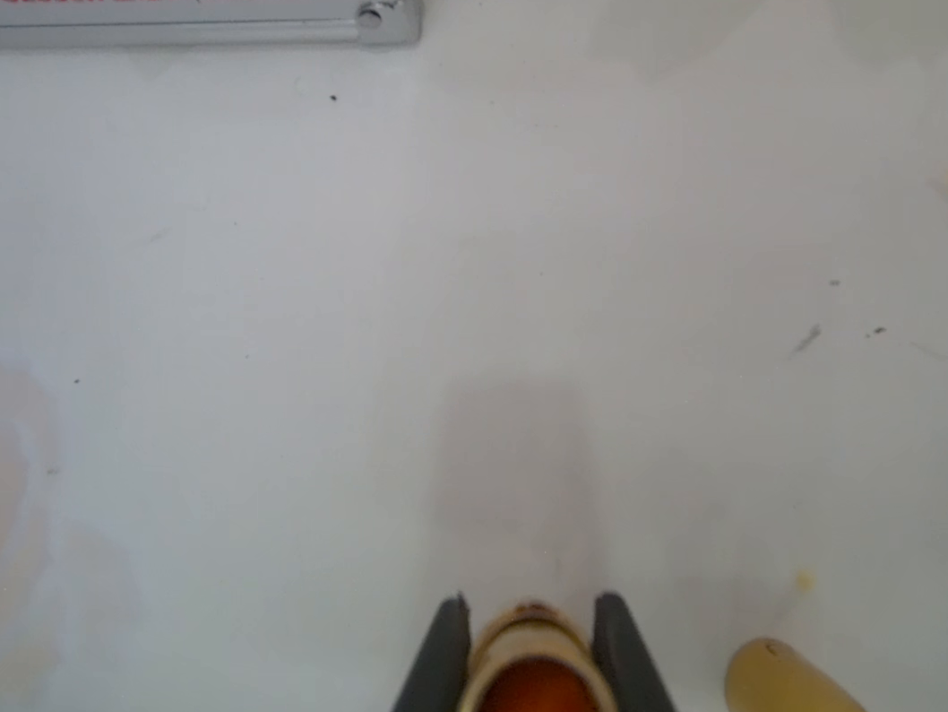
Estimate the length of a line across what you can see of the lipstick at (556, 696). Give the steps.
Actual size: about 1.7 cm
Opposite edges: (461, 696), (613, 696)
Apparent size = 613 - 461 = 152 px
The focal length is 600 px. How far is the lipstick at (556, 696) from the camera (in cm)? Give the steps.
Depth = focal length * actual size / apparent size = 600 * 1.7 / 152 = 6.7 cm
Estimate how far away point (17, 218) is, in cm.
15.3
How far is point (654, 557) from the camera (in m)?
0.14
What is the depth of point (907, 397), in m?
0.14
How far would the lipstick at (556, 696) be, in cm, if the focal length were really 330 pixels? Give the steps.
Depth = focal length * actual size / apparent size = 330 * 1.7 / 152 = 3.7 cm
